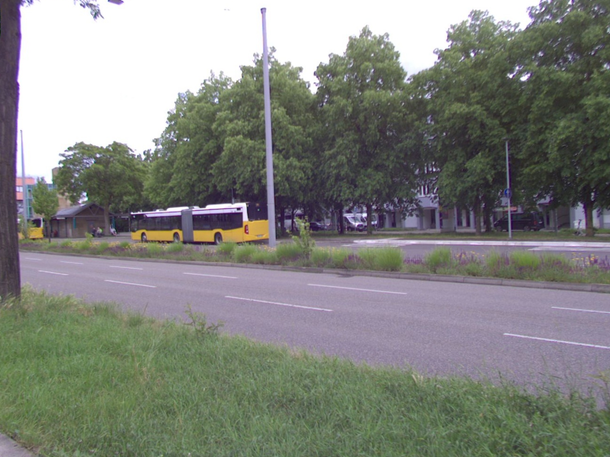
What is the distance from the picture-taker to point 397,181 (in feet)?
135

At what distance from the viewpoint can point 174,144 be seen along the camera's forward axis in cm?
4867

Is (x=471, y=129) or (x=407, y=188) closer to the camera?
(x=471, y=129)

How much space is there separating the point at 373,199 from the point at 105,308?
27.0 meters

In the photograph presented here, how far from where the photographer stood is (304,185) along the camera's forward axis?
114 ft

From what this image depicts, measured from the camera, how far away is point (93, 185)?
2269 inches

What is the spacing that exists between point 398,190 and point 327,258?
20554mm

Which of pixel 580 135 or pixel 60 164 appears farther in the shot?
pixel 60 164

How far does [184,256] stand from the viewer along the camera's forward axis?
943 inches

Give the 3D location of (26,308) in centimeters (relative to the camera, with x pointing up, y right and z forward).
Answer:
(-140, -498, 810)

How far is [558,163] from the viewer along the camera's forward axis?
27.9 metres

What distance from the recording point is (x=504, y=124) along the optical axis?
32.7m

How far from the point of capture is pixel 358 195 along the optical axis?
115 feet

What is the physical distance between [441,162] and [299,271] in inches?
853

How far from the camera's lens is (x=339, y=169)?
1388 inches

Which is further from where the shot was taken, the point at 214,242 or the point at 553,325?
the point at 214,242

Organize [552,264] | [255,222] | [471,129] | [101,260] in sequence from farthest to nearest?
[255,222]
[471,129]
[101,260]
[552,264]

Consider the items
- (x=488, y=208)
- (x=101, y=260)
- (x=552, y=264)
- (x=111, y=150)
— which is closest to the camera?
(x=552, y=264)

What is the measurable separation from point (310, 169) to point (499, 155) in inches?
519

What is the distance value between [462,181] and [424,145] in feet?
12.0

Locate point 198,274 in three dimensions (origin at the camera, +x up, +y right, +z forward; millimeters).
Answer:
(-1757, -4194, 18176)

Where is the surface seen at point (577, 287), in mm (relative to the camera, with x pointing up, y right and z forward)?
(-1352, 6453, 11489)

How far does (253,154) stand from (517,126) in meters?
17.8
